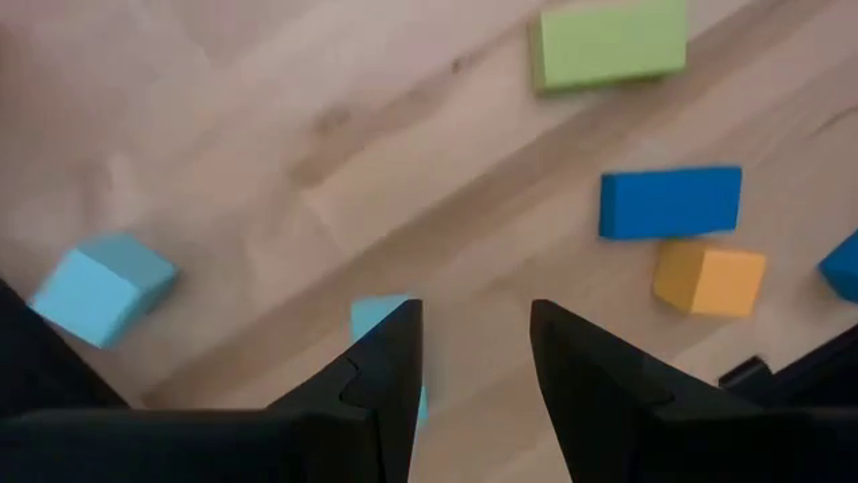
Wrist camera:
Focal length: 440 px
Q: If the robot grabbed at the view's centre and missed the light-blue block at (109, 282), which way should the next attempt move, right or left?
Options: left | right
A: left
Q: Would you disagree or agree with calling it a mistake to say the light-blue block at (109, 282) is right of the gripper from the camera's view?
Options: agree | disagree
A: agree
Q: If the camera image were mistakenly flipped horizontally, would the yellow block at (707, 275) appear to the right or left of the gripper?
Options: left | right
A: left
